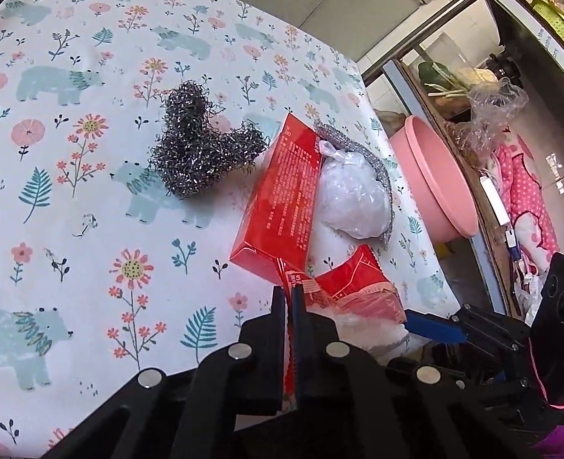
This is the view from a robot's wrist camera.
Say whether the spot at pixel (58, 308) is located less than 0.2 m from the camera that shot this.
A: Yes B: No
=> A: Yes
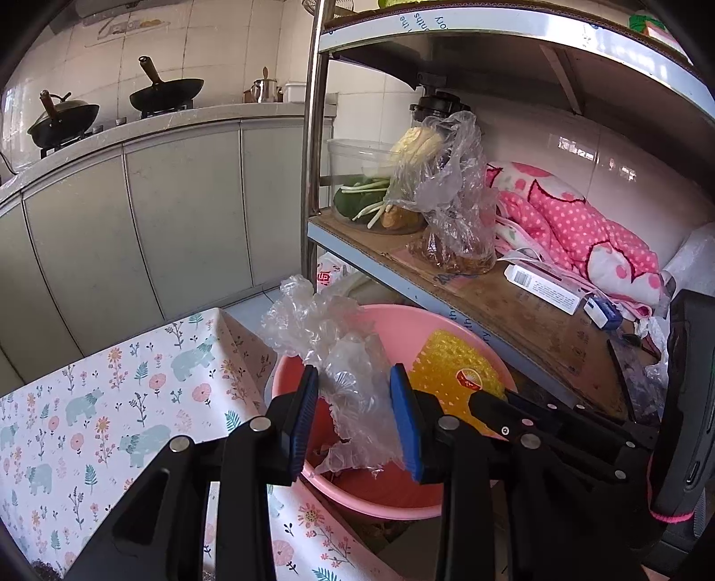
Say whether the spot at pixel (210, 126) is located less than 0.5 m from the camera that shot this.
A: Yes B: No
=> B: No
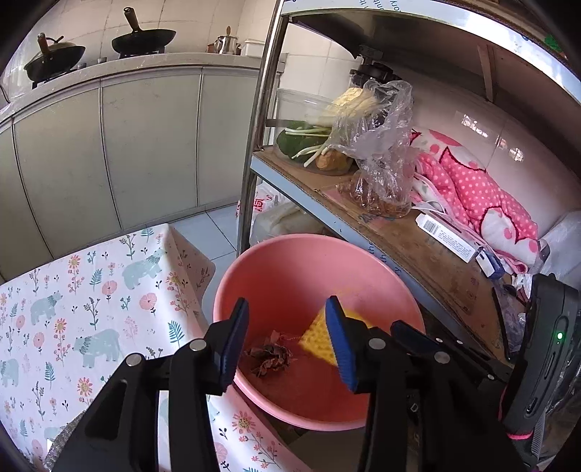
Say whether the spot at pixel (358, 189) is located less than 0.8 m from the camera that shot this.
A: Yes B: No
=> A: Yes
